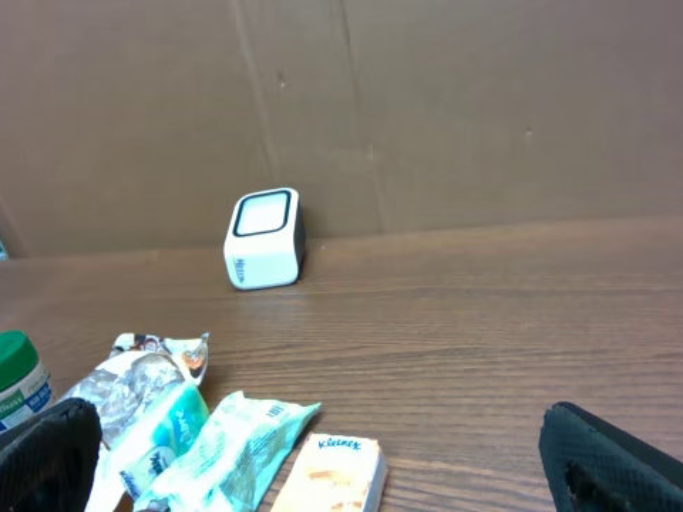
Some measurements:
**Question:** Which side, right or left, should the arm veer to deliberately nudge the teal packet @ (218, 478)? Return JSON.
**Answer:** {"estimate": "left"}

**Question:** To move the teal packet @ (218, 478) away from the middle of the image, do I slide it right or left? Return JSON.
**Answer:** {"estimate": "left"}

